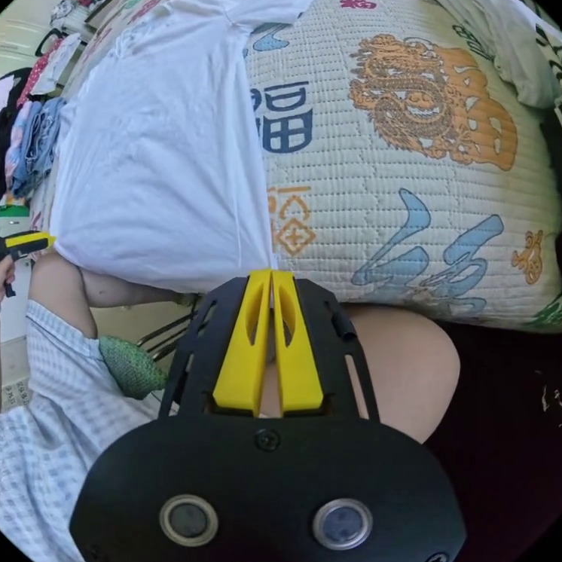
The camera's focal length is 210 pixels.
At what distance from the camera does pixel (x=367, y=256) appear? In centimeters, please. Number only.
15.1

Find the real distance, not the image one, between pixel (x=215, y=383) and pixel (x=370, y=214). In centimeters, please. Number only.
14.3

the depth at pixel (x=346, y=236)? In centimeters, please. Number only.
15.1

What depth does the camera see pixel (x=183, y=96) at? In centimeters, please. Number only.
16.8

nearer the camera? pixel (x=417, y=173) or pixel (x=215, y=383)
pixel (x=215, y=383)

Is pixel (x=370, y=214) out past 6 cm from the camera? (Y/N)
Y

What's the camera's distance to pixel (x=352, y=105)? In centimeters, please. Number only.
13.1

